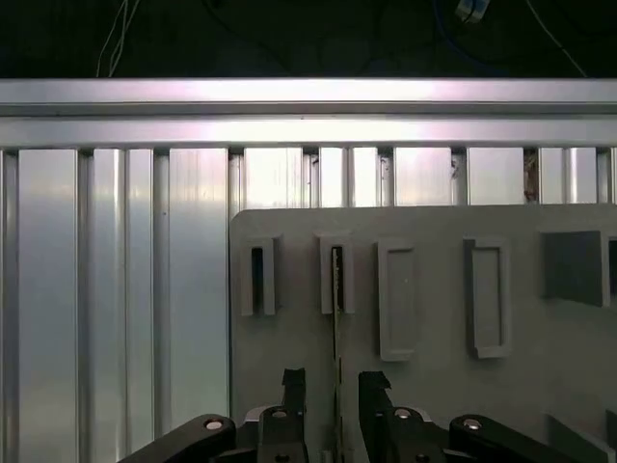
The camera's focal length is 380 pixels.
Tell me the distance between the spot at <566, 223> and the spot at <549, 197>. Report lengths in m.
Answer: 0.017 metres.
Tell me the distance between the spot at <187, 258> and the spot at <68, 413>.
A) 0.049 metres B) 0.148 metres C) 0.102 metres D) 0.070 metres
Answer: C
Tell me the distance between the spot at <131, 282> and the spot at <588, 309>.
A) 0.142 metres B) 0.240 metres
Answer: B
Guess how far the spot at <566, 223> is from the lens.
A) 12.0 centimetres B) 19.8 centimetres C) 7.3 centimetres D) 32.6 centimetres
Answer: B
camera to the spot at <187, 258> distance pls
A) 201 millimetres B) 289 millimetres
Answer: A
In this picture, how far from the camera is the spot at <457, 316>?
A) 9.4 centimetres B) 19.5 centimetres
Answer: B
